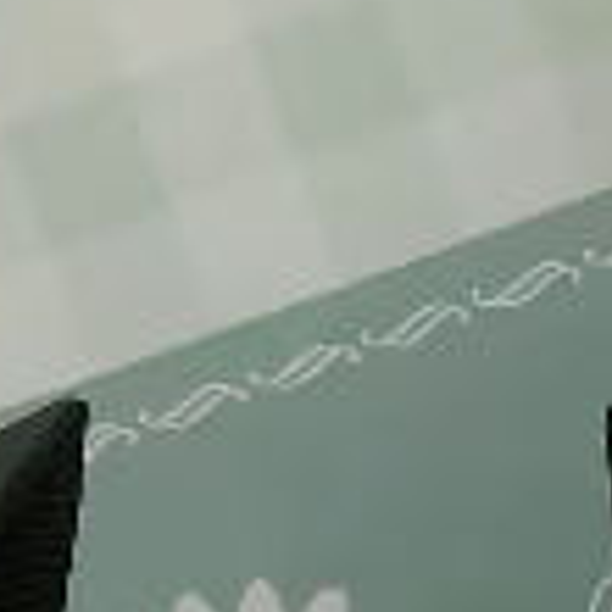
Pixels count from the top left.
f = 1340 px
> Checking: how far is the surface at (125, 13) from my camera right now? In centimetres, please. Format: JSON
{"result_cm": 37.8}
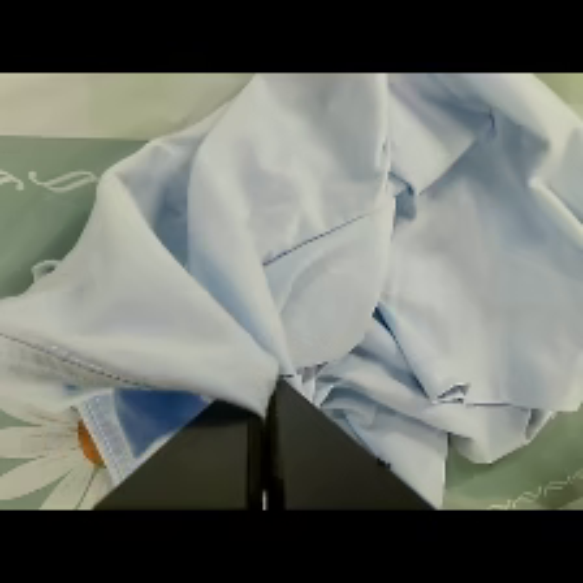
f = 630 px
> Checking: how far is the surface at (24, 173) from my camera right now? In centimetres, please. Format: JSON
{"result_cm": 26.4}
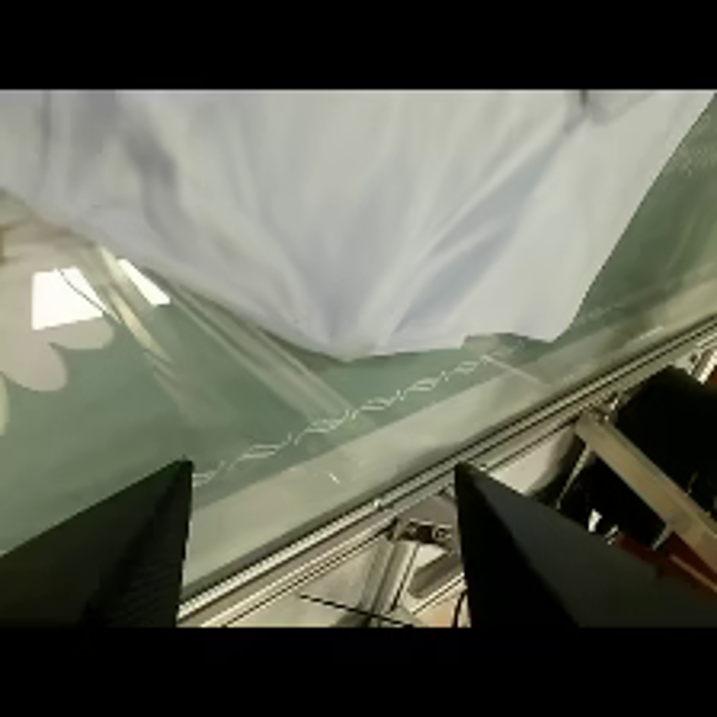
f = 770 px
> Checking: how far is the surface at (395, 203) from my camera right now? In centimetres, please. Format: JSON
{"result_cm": 29.9}
